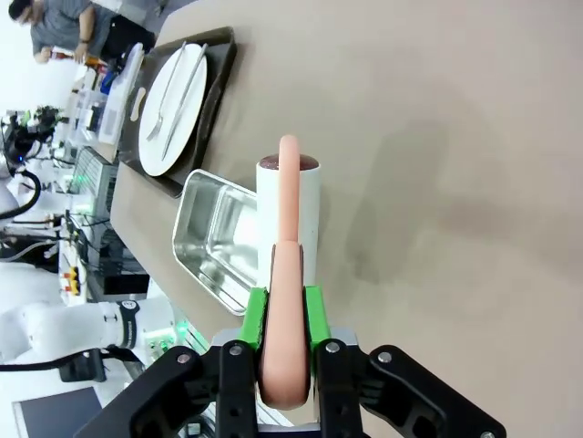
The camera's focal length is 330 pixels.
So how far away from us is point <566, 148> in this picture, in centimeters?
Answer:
about 18.2 centimeters
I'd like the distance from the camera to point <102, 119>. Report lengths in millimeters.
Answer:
about 1691 millimeters
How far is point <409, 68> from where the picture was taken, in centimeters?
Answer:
about 27.6 centimeters
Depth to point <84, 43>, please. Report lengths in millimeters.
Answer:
about 1701 millimeters
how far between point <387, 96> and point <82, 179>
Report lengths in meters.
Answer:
about 2.116 meters
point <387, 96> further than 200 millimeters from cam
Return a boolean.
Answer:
true
